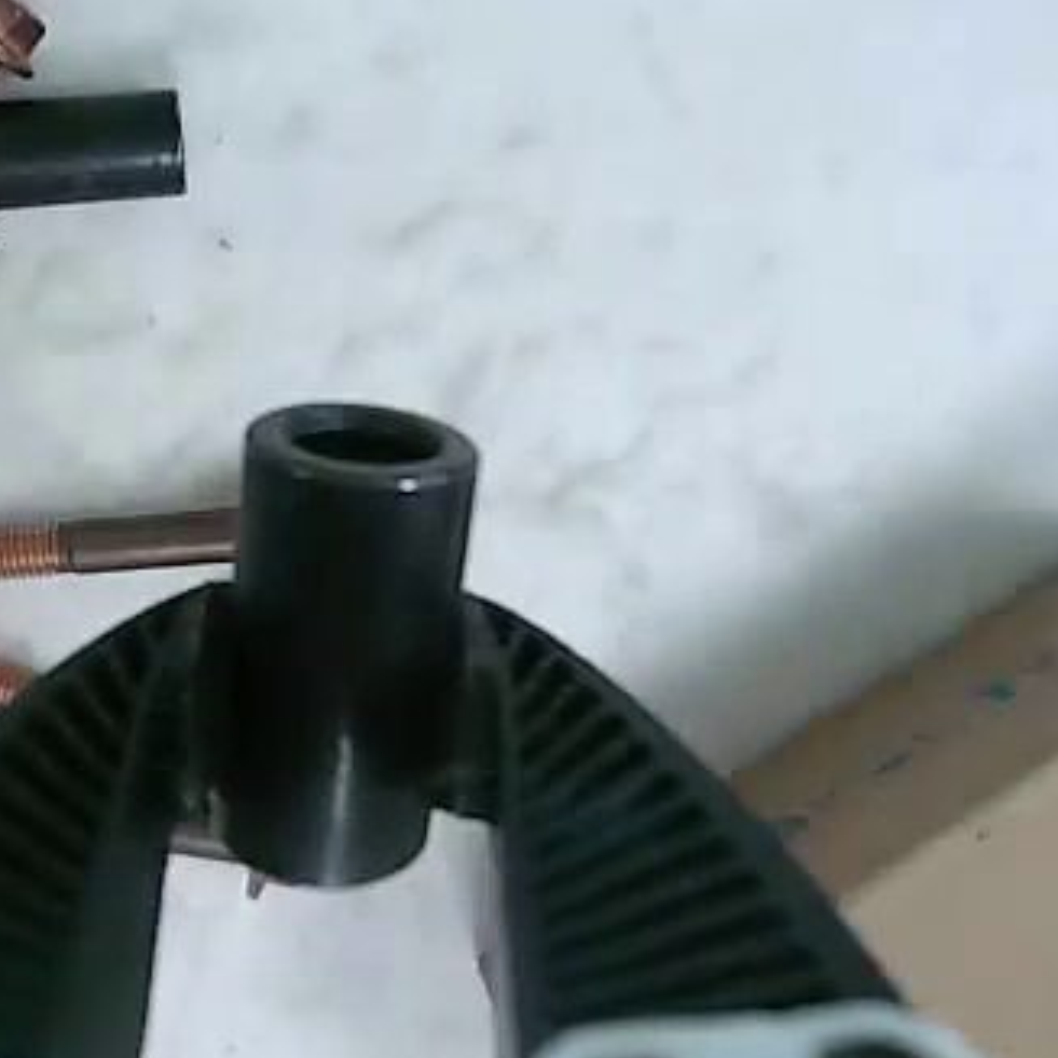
what length is the black sleeve at (354, 490)
4.3 centimetres

From this photo, how wide is the black sleeve at (354, 490)?
2.0 centimetres

